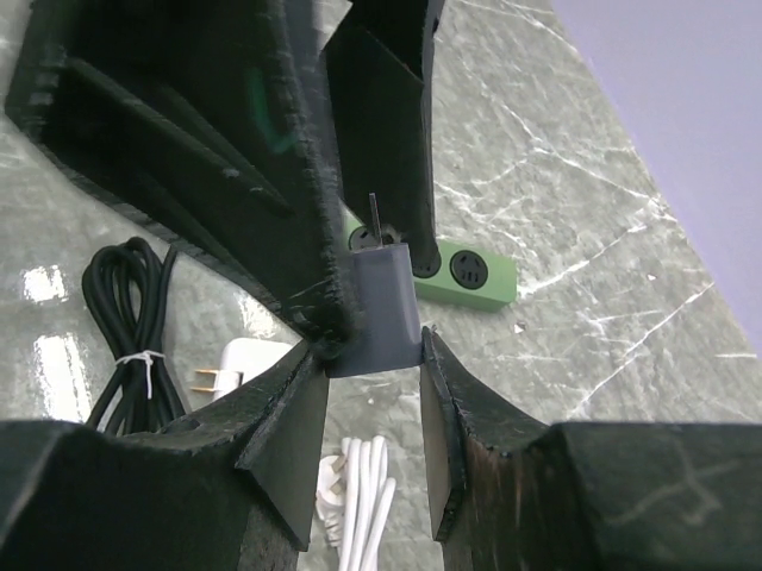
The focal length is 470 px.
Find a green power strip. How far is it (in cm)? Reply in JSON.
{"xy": [493, 294], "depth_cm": 40.7}
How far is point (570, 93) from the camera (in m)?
0.59
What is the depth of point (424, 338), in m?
0.13
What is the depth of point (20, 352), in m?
0.31
